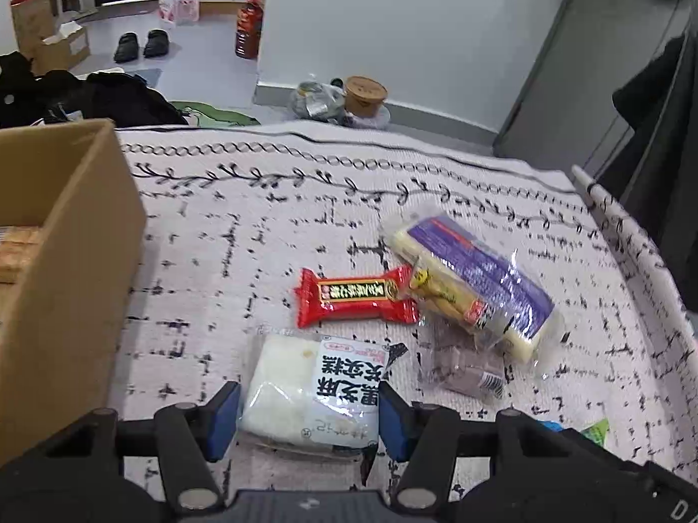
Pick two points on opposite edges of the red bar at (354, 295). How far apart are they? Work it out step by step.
Real span ≈ 5.6 cm
Edges: (296, 298), (397, 294)
Apparent span = sqrt((397 - 296)^2 + (298 - 294)^2) = 101 px
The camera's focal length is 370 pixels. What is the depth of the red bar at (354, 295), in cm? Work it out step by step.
Distance = focal length * real span / apparent span = 370 * 5.6 / 101 = 20.5 cm
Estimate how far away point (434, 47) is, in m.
0.915
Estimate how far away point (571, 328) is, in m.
0.215
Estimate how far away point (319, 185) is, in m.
0.257
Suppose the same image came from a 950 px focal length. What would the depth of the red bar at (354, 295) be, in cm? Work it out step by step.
Distance = focal length * real span / apparent span = 950 * 5.6 / 101 = 52.7 cm
